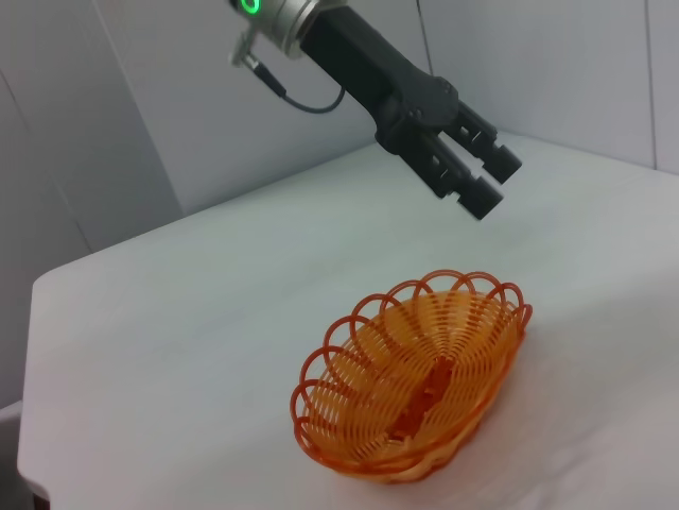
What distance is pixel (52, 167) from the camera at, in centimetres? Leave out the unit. 106.5
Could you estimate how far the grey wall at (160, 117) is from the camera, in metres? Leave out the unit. 0.823
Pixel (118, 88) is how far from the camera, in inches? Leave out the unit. 41.5
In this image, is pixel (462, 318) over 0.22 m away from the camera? Yes
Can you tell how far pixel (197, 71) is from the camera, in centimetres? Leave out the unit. 81.9
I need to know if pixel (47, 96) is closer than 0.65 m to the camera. No
